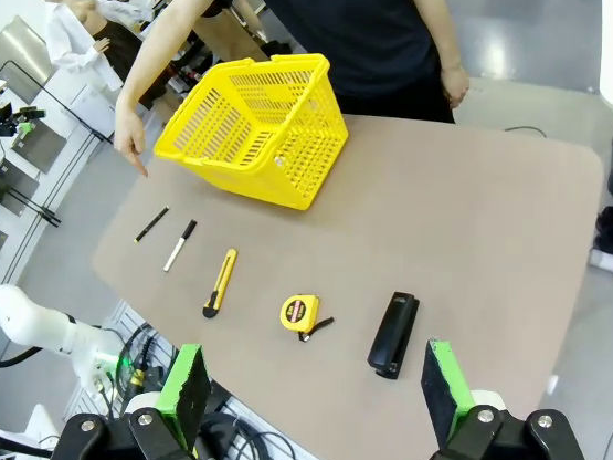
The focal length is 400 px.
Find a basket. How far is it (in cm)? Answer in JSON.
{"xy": [260, 129], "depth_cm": 95.0}
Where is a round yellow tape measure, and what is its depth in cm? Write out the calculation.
Location: (299, 312)
Endpoints: (291, 298), (315, 331)
Apparent size = sqrt((315 - 291)**2 + (331 - 298)**2) = 41 px
Actual size ~ 6.7 cm
Distance from the camera = focal length * actual size / apparent size = 400 * 6.7 / 41 = 65.4 cm
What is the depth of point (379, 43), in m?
0.806
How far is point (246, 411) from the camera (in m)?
0.774
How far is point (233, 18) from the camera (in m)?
2.016
